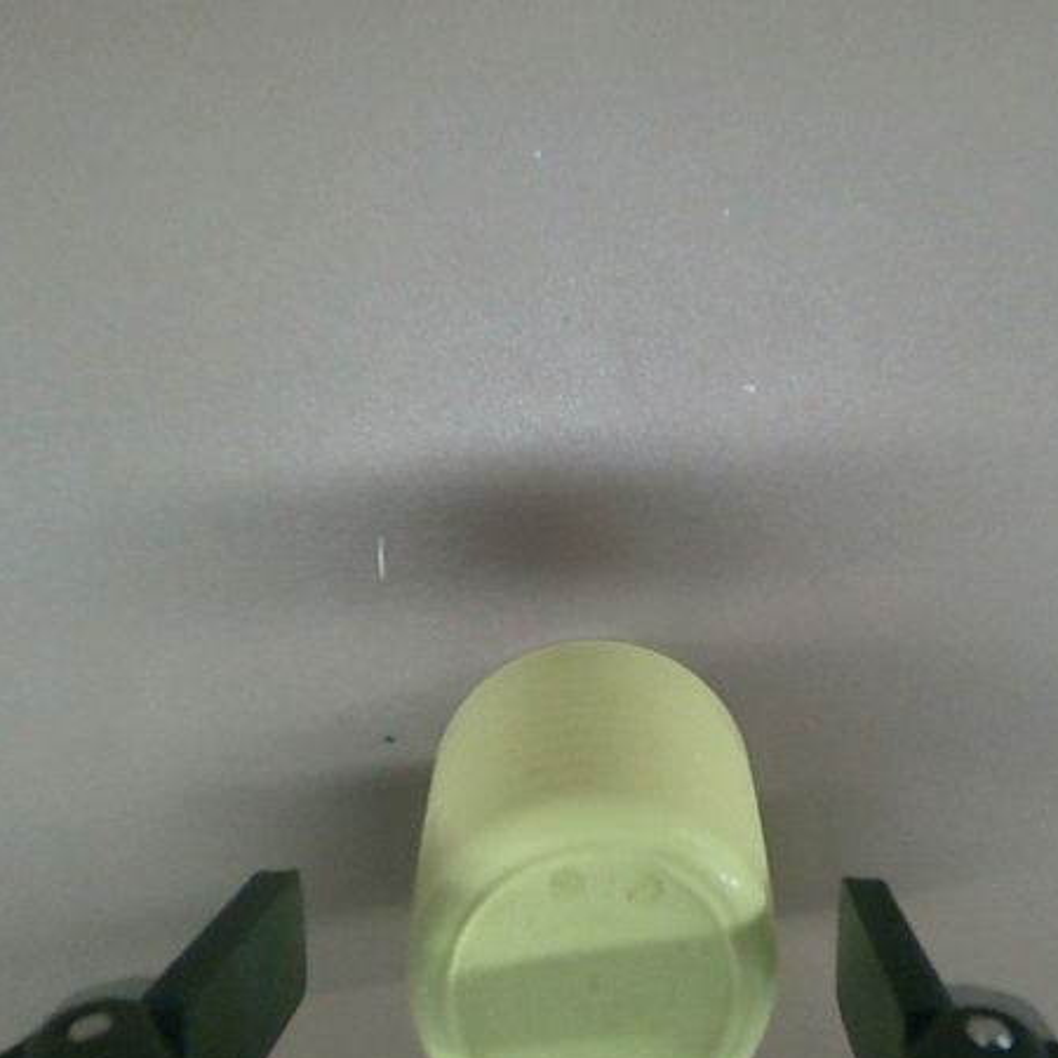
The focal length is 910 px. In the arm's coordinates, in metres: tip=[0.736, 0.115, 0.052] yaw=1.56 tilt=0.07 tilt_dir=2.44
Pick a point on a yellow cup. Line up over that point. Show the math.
Yellow cup: pixel (596, 922)
Where the gripper would land: (580, 899)
Gap right in the picture ≈ 0.003 m
Gap up in the picture ≈ 0.010 m, ignoring height (the point only appears below the landing spot because of the viewpoint)
Picture right, in the arm's axes = (cos(yaw), sin(yaw)) = (cos(1.56), sin(1.56)) = (0.011, 1.000)
Picture up, in the arm's axes = (-sin(yaw), cos(yaw)) = (-1.000, 0.011)
Move = gap right × picture right + gap up × picture up = 0.003 × (0.011, 1.000) + 0.010 × (-1.000, 0.011) = (-0.010, 0.003) m
Target = tip + move = (0.736, 0.115) + (-0.010, 0.003) = (0.726, 0.118) m
Length of the move = √((-0.010)² + 0.003²) = 0.010 m
Already lined up (within 0.02 m)? 0.010 < 0.02, so yes
